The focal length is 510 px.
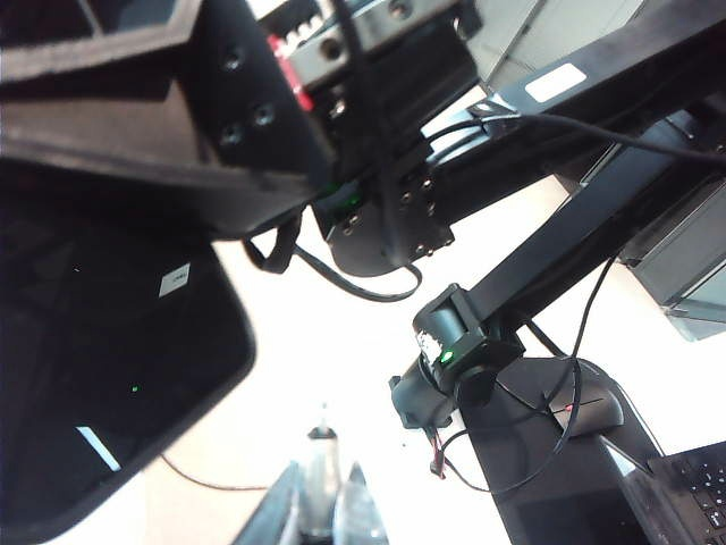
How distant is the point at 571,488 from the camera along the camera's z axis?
1.734 ft

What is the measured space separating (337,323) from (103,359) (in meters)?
0.47

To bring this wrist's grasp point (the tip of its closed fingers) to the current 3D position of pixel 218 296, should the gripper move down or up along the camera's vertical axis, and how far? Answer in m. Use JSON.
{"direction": "up", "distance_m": 0.033}

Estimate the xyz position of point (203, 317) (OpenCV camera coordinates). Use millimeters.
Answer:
(-36, 9, 109)

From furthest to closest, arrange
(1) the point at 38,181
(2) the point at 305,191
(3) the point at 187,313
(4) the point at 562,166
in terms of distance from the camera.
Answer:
(4) the point at 562,166, (2) the point at 305,191, (3) the point at 187,313, (1) the point at 38,181

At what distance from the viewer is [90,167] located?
0.278 feet

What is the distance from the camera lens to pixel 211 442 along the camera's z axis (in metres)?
0.39

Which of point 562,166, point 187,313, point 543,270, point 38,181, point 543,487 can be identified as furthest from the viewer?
point 543,487

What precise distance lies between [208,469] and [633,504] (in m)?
0.31

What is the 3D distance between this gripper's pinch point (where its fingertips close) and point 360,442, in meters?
0.38

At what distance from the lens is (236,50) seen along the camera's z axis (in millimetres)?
118

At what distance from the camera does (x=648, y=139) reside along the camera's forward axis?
326 millimetres

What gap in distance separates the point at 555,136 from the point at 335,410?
1.014 ft

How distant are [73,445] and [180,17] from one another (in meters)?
0.09

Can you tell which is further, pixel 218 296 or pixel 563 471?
pixel 563 471

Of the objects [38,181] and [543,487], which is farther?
[543,487]

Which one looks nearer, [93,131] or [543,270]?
[93,131]

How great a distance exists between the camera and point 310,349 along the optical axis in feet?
1.67

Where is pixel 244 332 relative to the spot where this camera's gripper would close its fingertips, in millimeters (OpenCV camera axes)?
(-20, -25, 22)

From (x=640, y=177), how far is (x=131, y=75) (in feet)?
1.04

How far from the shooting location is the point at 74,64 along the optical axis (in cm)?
8.7

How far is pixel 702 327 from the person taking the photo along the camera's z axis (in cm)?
299.7

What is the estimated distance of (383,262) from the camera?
0.27 m

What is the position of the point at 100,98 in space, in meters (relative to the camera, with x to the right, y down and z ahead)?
(-0.049, -0.032, 0.094)

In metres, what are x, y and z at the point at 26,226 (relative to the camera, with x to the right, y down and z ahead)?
(-0.055, -0.007, 0.082)

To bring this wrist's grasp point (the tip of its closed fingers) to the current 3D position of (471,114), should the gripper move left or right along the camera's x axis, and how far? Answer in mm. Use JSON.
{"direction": "right", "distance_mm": 58}

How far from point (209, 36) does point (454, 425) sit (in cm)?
47.0
